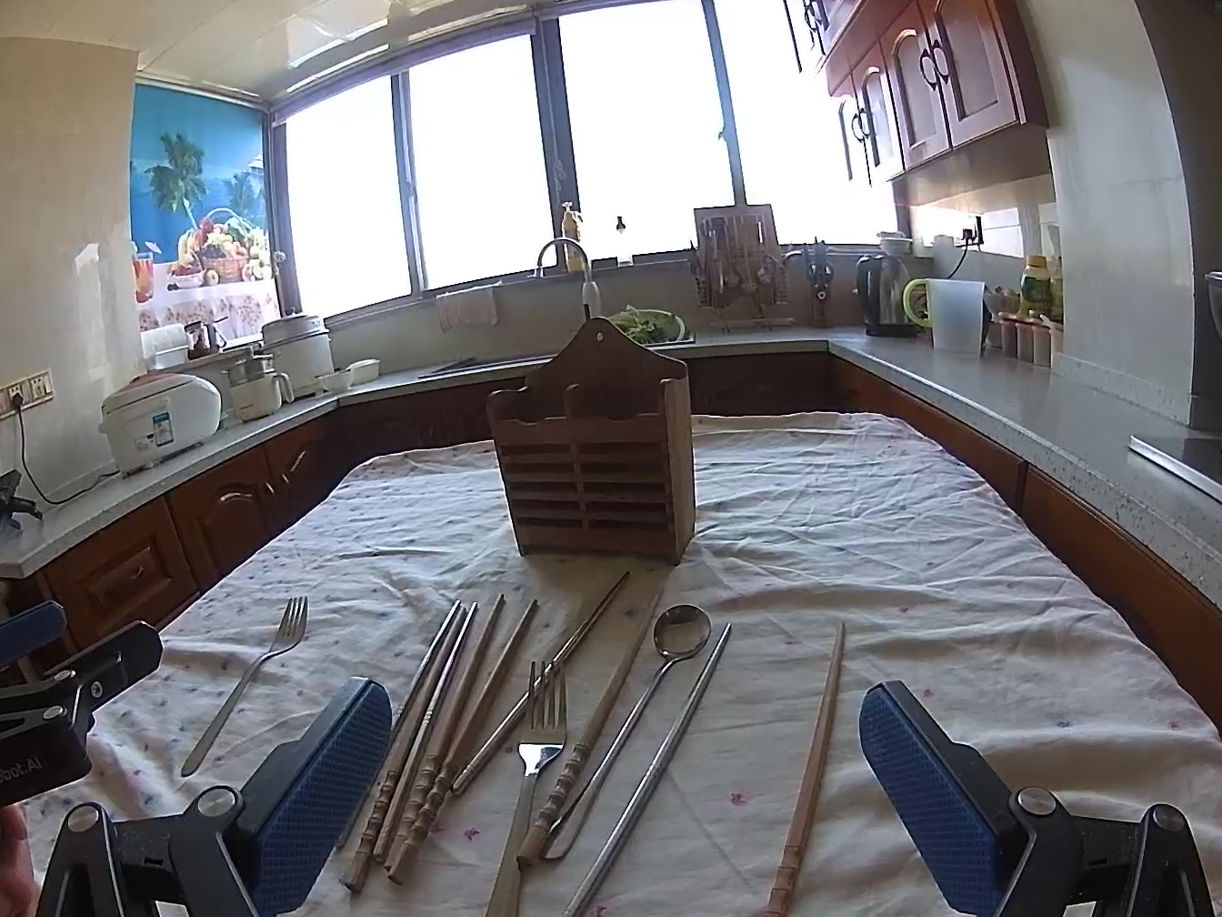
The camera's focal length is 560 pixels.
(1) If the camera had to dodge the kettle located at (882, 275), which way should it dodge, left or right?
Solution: left
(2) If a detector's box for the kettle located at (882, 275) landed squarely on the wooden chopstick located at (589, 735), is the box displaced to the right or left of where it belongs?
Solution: left
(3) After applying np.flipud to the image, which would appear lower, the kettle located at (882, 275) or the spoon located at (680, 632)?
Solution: the kettle
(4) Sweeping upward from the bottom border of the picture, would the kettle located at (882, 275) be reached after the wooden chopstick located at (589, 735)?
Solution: yes
